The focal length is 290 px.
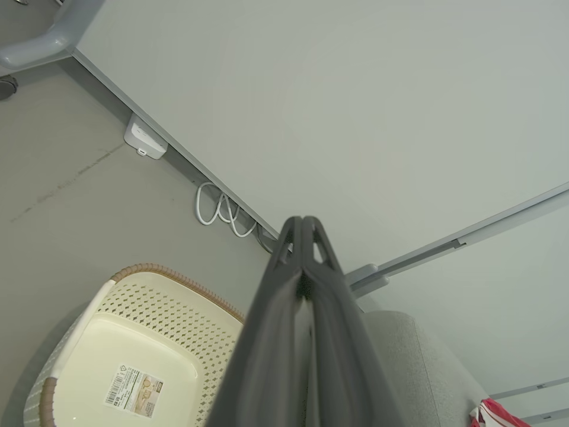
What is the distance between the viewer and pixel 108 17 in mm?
558

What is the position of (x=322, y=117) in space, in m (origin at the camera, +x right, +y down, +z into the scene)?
(0.082, -0.213, 0.629)

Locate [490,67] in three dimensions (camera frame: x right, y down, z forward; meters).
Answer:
(0.403, -0.288, 0.519)

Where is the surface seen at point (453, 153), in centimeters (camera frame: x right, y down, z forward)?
(39.4, -14.0, 64.1)

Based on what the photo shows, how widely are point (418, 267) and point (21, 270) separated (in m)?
0.93

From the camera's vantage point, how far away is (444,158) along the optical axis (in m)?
0.65

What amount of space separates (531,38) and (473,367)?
1.32 meters

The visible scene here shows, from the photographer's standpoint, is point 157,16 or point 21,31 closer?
point 157,16

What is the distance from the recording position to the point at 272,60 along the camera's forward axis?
0.57 metres

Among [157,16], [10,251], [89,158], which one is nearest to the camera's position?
[10,251]

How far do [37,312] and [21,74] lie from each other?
1.527 ft

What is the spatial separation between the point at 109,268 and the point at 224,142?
0.35m

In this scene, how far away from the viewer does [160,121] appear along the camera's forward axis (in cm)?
68.3

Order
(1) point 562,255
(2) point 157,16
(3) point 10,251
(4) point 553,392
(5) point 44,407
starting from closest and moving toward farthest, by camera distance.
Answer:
(5) point 44,407, (3) point 10,251, (2) point 157,16, (1) point 562,255, (4) point 553,392

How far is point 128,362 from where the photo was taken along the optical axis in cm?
48.0

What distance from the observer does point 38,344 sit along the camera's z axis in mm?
418

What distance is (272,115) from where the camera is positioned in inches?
25.25

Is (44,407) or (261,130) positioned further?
(261,130)

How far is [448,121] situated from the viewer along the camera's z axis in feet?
1.96

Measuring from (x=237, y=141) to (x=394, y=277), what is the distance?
2.152ft

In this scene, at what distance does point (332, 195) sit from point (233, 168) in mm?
263

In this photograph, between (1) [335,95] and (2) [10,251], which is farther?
(1) [335,95]

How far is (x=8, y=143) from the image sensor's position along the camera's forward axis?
19.80 inches
